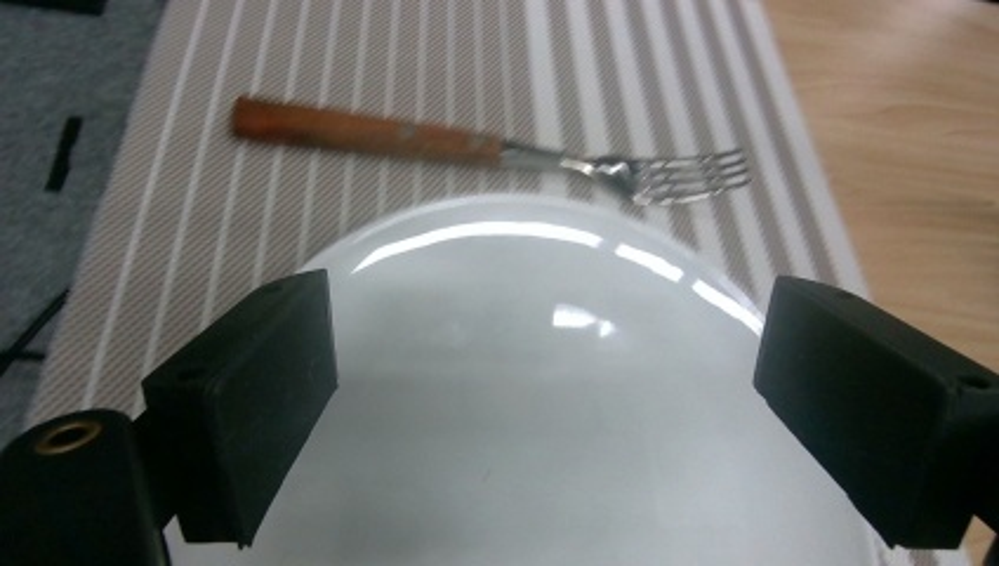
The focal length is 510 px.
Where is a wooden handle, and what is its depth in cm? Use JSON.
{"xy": [272, 123], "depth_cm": 18.7}
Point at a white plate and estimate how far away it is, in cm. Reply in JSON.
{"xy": [550, 430], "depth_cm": 16.6}
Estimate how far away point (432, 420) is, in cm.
15.9
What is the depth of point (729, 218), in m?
0.225
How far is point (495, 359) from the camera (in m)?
0.171
